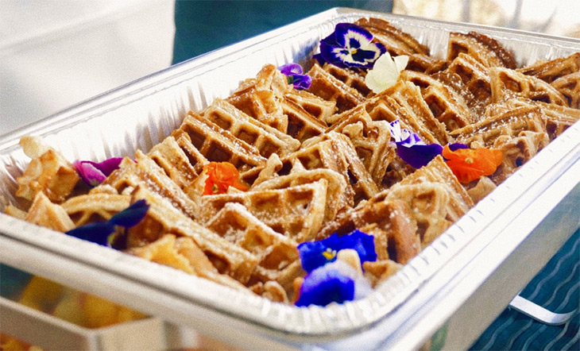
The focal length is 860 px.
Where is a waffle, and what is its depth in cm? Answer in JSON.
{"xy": [192, 230], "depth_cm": 58.2}
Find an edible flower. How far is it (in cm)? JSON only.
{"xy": [111, 225], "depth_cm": 56.0}
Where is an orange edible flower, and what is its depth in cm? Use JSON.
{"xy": [472, 162], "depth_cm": 68.3}
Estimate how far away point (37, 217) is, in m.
0.584
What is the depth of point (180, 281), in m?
0.495
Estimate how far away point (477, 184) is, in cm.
67.1
